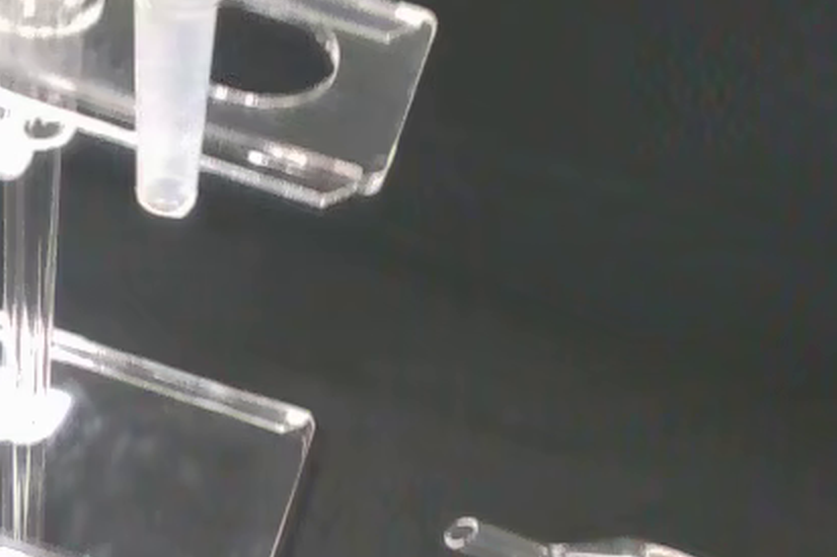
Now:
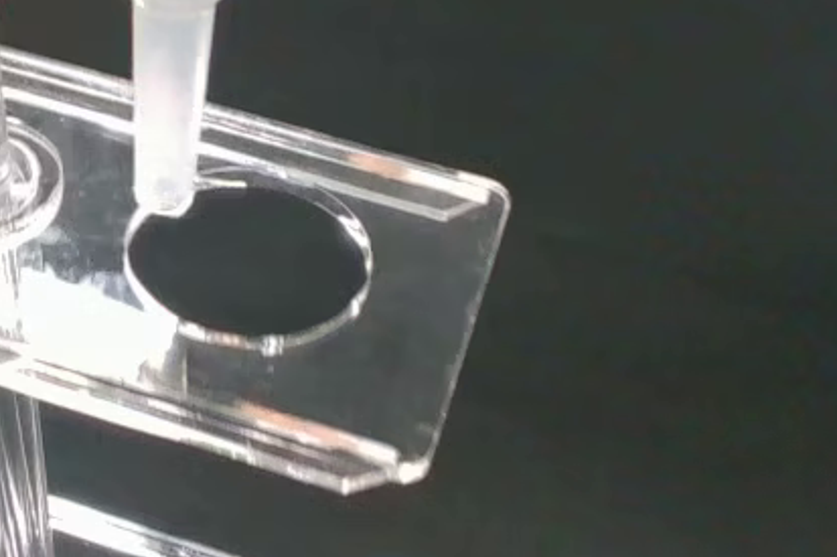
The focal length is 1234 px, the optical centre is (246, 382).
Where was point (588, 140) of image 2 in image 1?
[478, 74]
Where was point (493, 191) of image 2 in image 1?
[425, 20]
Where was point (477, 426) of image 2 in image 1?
[386, 288]
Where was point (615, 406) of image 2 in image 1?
[497, 278]
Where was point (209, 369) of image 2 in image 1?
[220, 117]
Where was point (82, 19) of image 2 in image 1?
out of view
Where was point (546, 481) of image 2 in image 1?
[441, 331]
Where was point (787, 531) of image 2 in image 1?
[631, 374]
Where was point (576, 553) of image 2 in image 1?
[465, 384]
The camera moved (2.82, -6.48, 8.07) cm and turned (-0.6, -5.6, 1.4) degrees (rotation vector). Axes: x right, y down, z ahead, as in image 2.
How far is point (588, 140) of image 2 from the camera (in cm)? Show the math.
Same point in image 1: (478, 74)
Lens distortion: small
With the camera's turn undone = (478, 74) rotated by (0.6, 5.6, -1.4) degrees = (598, 46)
Disparity in y = 46 - 140 = -94 px
Pixels from centre = 46 - 382 = -336 px
Depth = (focal length * move down - pixels from centre * move ahead) / disparity = (1234 * (-6.48) - (-336) * 8.07) / (-94) = (-7996.32 - (-2711.52)) / (-94) = -5284.8 / (-94) = 56.2 cm
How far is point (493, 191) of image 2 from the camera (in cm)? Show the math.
Same point in image 1: (425, 20)
Lens distortion: small
With the camera's turn undone = (425, 20) rotated by (0.6, 5.6, -1.4) degrees = (542, -7)
Disparity in y = -7 - 191 = -198 px
Pixels from centre = -7 - 382 = -389 px
Depth = (focal length * move down - pixels from centre * move ahead) / disparity = (1234 * (-6.48) - (-389) * 8.07) / (-198) = (-7996.32 - (-3139.23)) / (-198) = -4857.09 / (-198) = 24.5 cm
